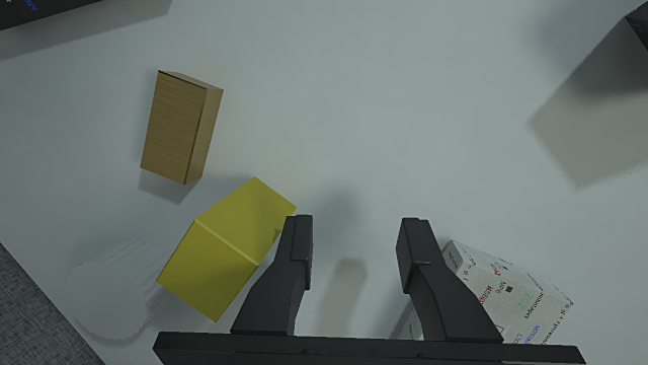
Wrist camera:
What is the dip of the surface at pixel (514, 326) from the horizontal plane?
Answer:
0°.
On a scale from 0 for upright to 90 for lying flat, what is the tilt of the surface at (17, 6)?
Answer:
61°.
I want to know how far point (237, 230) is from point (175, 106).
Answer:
7.6 centimetres.
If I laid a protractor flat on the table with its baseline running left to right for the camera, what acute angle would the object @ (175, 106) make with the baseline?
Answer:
70°.
